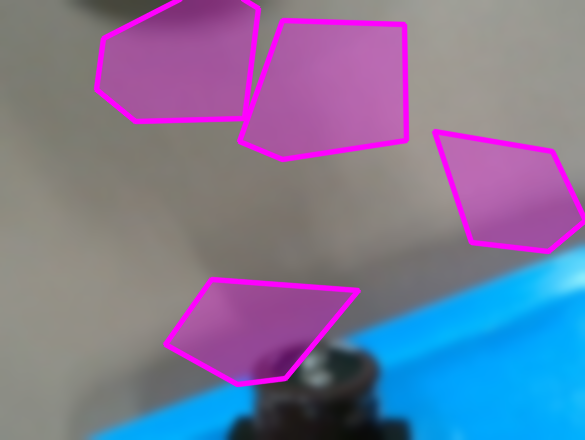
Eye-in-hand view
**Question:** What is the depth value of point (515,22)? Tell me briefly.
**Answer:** It's 19.7 cm away.

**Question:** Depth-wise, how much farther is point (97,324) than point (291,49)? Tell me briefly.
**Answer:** The gap is 3.9 cm.

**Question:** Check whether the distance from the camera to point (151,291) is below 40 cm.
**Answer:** yes

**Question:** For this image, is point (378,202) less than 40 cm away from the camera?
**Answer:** yes

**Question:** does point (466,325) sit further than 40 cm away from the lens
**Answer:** no

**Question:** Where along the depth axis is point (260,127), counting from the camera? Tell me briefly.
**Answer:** Approximately 22.6 cm.

